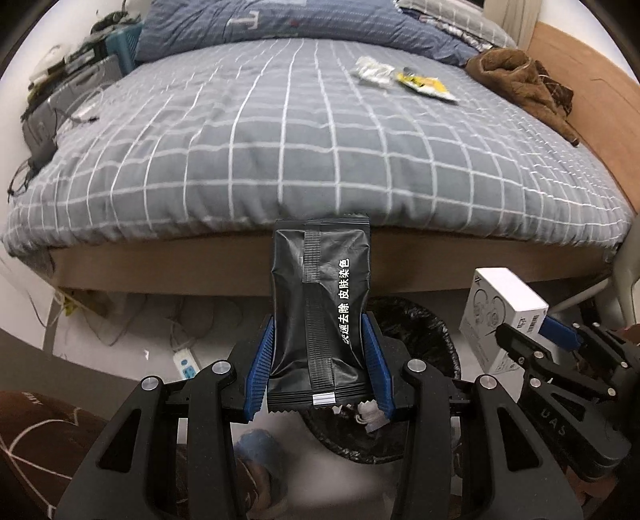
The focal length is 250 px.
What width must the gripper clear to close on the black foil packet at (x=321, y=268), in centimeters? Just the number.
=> 4.3
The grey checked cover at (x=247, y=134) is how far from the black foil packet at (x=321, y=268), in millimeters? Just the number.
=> 160
